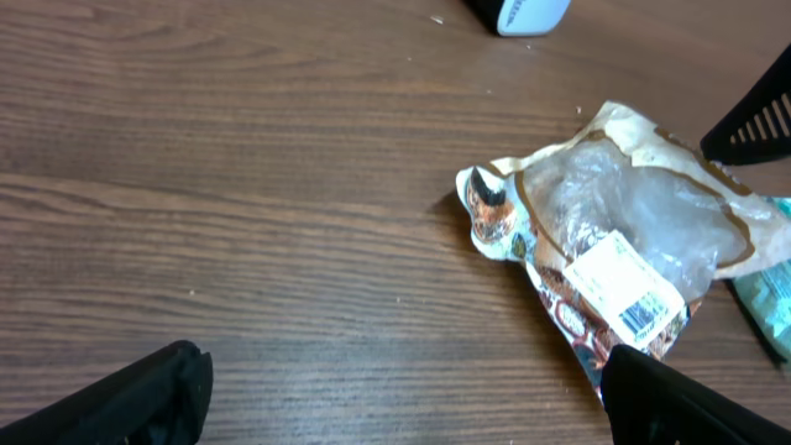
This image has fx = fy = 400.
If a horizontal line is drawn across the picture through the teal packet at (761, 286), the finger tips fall below it.
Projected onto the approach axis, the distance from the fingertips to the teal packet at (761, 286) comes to 15.1 cm.
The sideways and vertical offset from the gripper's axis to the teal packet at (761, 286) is 24.5 cm right and 8.2 cm down.
